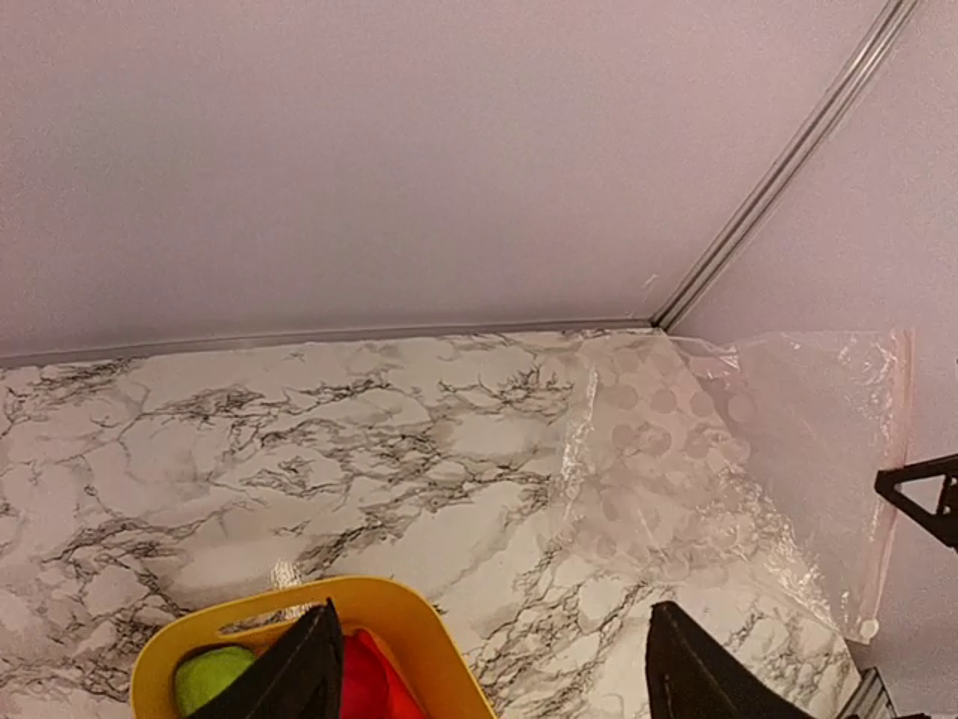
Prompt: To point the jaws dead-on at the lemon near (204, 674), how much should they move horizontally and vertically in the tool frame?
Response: 18.5 cm to the left, 19.7 cm down.

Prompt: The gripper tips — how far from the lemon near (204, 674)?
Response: 28.3 cm.

